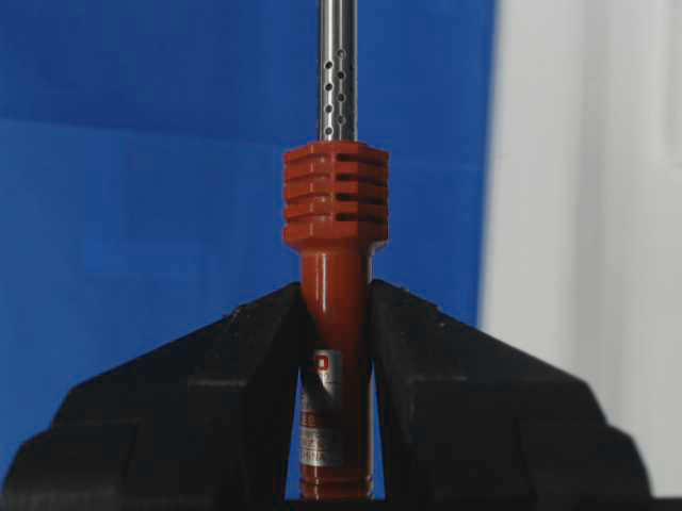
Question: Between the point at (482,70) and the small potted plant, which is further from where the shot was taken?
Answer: small potted plant not visible

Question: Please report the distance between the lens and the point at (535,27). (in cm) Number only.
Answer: 32.7

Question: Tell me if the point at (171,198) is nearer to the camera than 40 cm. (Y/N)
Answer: Y

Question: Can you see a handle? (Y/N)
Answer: Y

